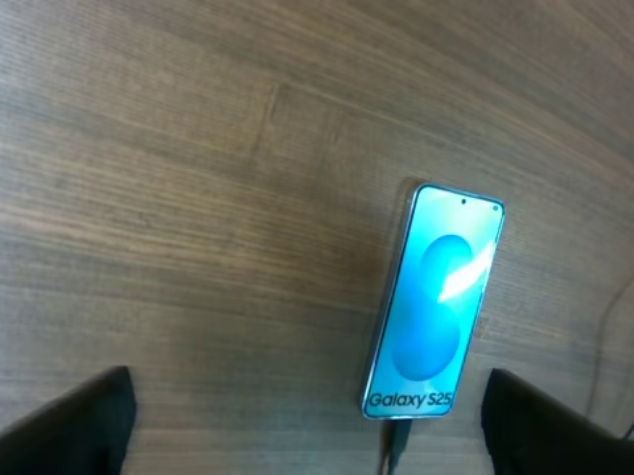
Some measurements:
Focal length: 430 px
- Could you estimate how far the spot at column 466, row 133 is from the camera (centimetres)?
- 26 cm
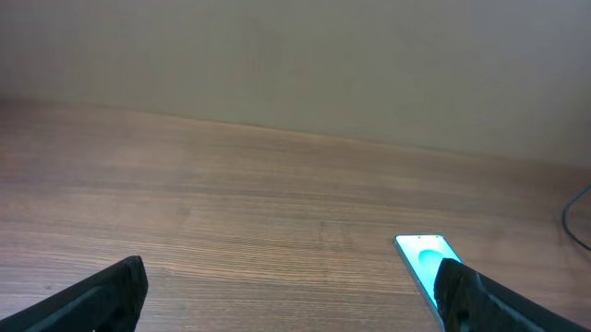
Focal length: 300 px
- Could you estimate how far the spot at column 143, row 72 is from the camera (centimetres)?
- 56 cm
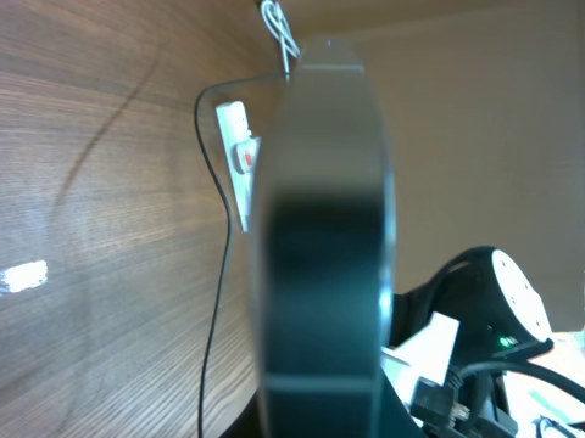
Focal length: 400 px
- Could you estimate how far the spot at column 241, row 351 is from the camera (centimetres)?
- 62 cm
